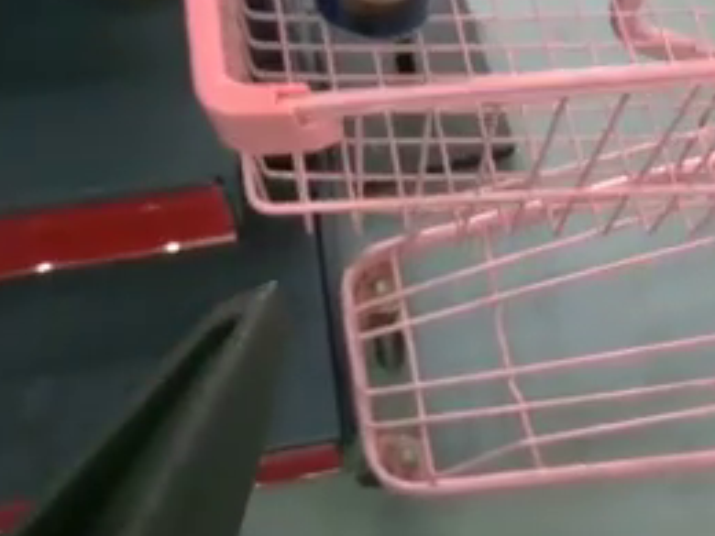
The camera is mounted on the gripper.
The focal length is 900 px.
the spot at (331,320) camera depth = 38.8 in.
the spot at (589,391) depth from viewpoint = 40.0 in.
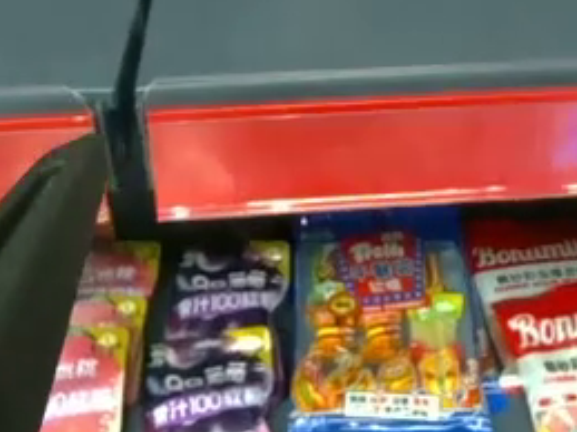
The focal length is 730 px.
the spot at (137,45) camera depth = 11.2 in.
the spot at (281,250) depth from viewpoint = 27.4 in.
